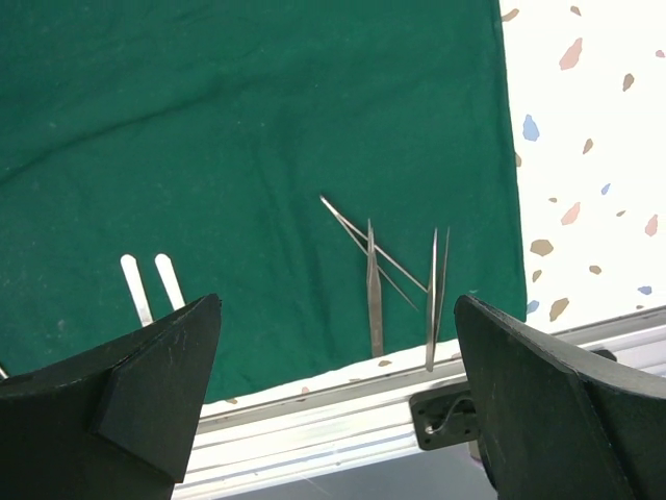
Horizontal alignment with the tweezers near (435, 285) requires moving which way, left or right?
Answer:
Right
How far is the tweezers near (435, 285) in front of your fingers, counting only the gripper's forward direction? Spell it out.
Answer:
Twelve centimetres
